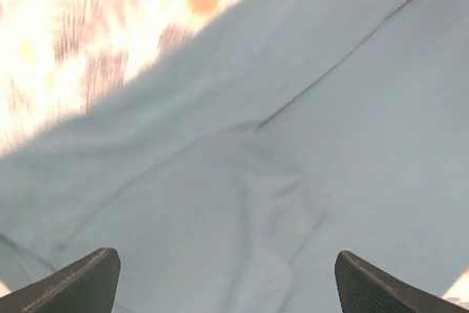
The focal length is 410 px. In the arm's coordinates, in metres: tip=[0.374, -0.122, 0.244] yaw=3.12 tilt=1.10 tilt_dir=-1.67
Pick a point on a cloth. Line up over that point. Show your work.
Cloth: at (383, 105)
Going straight down, the gripper lands at: (188, 284)
Gap right in the picture ≈ 0.210 m
Gap up in the picture ≈ 0.195 m
Picture right, in the arm's axes = (cos(yaw), sin(yaw)) = (cos(3.12), sin(3.12)) = (-1.000, 0.022)
Picture up, in the arm's axes = (-sin(yaw), cos(yaw)) = (-0.022, -1.000)
Move = gap right · picture right + gap up · picture up = 0.210 · (-1.000, 0.022) + 0.195 · (-0.022, -1.000) = (-0.214, -0.190) m
Target = tip + move = (0.374, -0.122) + (-0.214, -0.190) = (0.160, -0.312) m
Length of the move = √((-0.214)² + (-0.190)²) = 0.286 m
Lined up before moving (within 0.02 m)? 0.286 ≥ 0.02, so no
